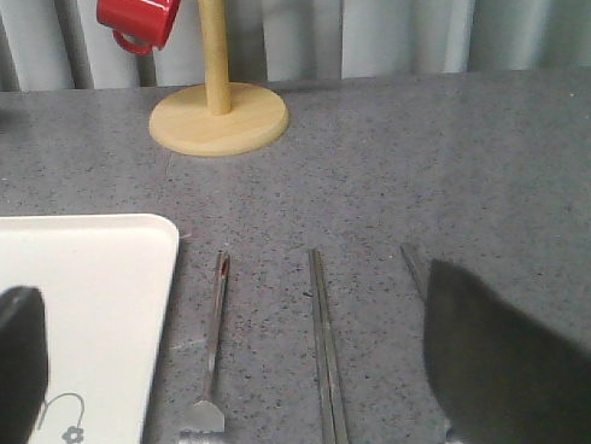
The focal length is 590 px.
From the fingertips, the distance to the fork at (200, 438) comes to 24.3 centimetres.
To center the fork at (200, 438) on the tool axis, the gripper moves 1.9 centimetres left and 18.5 centimetres down.
